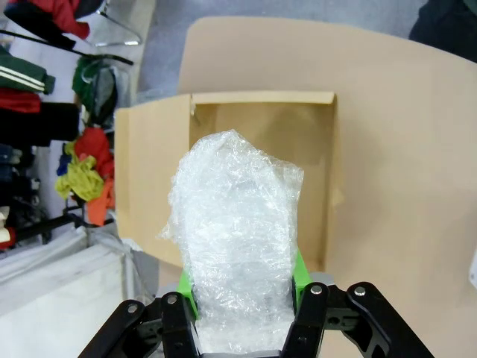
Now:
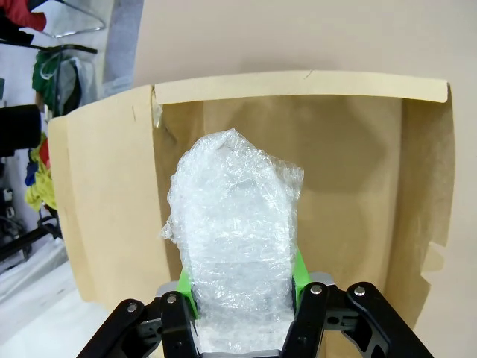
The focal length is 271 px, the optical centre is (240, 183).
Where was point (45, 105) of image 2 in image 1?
[83, 105]
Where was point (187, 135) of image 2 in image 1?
[206, 124]
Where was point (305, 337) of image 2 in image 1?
on the gripper
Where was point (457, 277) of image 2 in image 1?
[386, 236]
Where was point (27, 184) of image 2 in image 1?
[58, 174]
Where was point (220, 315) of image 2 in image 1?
moved
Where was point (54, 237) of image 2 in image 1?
[76, 226]
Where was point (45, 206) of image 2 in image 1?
[72, 196]
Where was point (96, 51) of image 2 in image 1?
[132, 63]
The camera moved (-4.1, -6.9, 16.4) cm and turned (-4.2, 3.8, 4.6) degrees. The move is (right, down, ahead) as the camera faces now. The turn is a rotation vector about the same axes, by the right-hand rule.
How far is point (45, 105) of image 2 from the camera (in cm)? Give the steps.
Same point in image 1: (83, 105)
Lens distortion: too large to triangulate
Depth ~ 114.6 cm
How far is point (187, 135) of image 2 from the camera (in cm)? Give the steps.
Same point in image 1: (206, 124)
Lens distortion: small
Without the rotation = (206, 124) rotated by (4.2, -3.8, -4.6) degrees = (181, 106)
Disparity in y = 106 - 135 = -29 px
Pixels from centre = 106 - 183 = -77 px
Depth = (focal length * move down - pixels from centre * move ahead) / disparity = (271 * (-6.9) - (-77) * 16.4) / (-29) = (-1869.9 - (-1262.8)) / (-29) = -607.1 / (-29) = 20.9 cm
